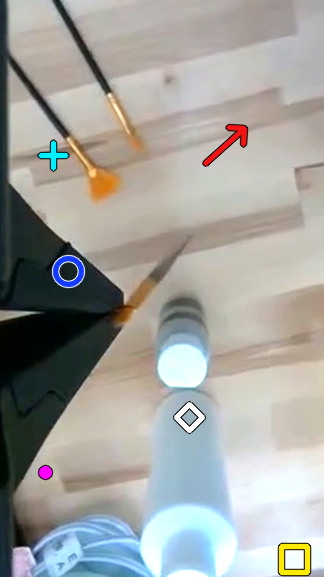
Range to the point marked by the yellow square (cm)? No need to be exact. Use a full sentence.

In this image, the depth of the point marked by the yellow square is roughly 39 centimetres.

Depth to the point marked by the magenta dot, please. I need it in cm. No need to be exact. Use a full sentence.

Measured from the camera, the point marked by the magenta dot is 38 centimetres away.

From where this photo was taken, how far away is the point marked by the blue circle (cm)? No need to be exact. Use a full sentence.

The point marked by the blue circle has a depth from the camera of 8 centimetres.

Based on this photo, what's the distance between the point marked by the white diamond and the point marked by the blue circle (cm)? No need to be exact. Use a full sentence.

Measured point to point, the point marked by the white diamond and the point marked by the blue circle are 27 centimetres apart.

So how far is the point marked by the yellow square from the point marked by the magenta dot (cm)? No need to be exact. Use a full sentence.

From the point marked by the yellow square to the point marked by the magenta dot it is 23 centimetres.

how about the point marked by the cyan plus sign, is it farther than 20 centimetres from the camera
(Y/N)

Y

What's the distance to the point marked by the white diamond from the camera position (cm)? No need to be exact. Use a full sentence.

From where the picture was taken, the point marked by the white diamond is about 32 centimetres away.

